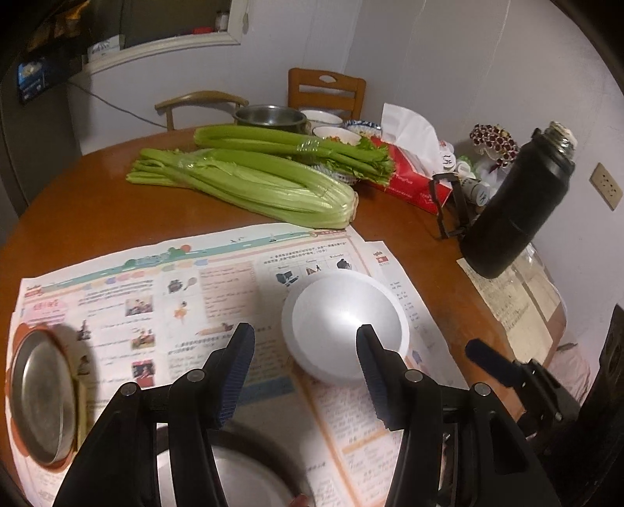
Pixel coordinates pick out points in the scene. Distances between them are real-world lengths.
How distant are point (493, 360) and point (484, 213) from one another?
0.922ft

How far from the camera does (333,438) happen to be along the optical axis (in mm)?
166

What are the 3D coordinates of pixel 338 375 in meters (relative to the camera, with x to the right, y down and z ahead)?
(0.022, 0.078, 0.159)

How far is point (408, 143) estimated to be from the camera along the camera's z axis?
14.62 inches

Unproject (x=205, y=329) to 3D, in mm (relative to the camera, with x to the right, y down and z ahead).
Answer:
(-97, 59, 209)

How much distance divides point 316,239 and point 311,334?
14.8 cm

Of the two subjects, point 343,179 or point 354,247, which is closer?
point 354,247

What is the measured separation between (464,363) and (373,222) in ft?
0.799

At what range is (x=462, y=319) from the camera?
274mm

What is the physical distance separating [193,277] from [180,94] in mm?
1177

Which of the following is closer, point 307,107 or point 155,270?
point 155,270

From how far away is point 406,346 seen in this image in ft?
0.584

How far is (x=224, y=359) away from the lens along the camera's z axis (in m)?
0.086

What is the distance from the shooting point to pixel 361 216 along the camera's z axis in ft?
1.193

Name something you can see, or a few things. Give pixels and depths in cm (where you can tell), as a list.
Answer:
- orange plate (41,394)
- metal bowl (269,116): 48.4 cm
- white bowl (345,324): 21.3 cm

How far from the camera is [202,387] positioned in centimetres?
7.0

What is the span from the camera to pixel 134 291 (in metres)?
0.214

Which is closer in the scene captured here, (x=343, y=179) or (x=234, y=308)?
(x=234, y=308)
